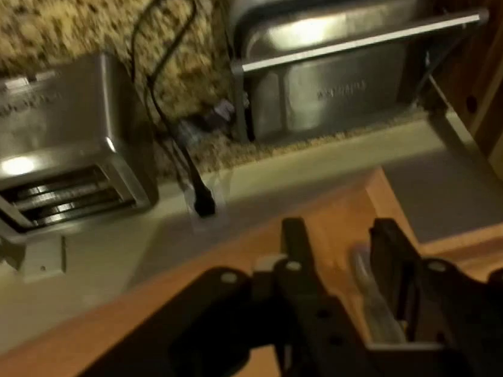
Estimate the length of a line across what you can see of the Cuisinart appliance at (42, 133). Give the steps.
Actual span ≈ 24.2 cm
Opposite edges: (27, 76), (70, 232)
Span in pixels = √((70 − 27)² + (232 − 76)²) = 162 px
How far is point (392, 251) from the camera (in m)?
0.147
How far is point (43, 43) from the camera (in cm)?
65.6
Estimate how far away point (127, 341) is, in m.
0.095
